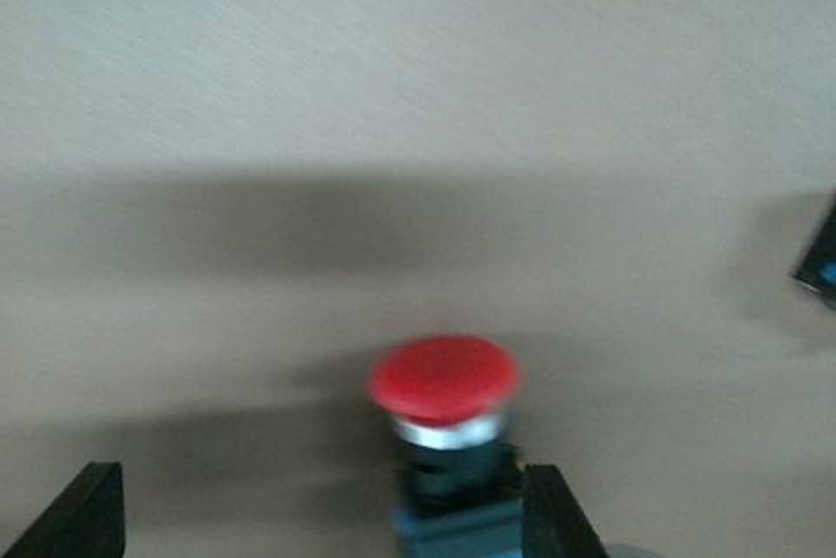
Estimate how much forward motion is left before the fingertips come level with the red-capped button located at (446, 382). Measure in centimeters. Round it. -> About 2 centimeters
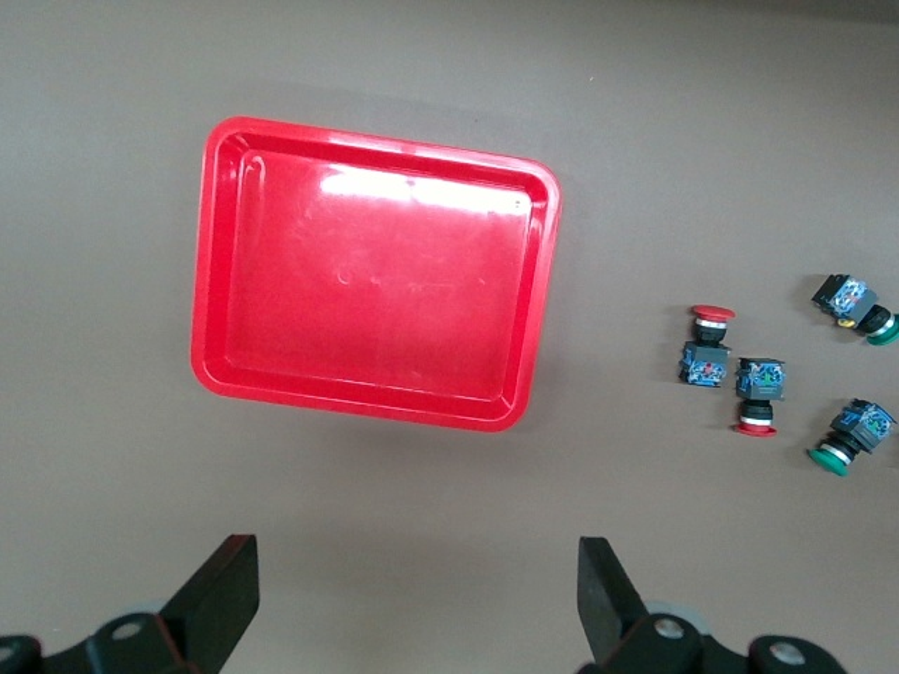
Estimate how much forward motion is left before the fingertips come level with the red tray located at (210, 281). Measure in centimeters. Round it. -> About 36 centimeters
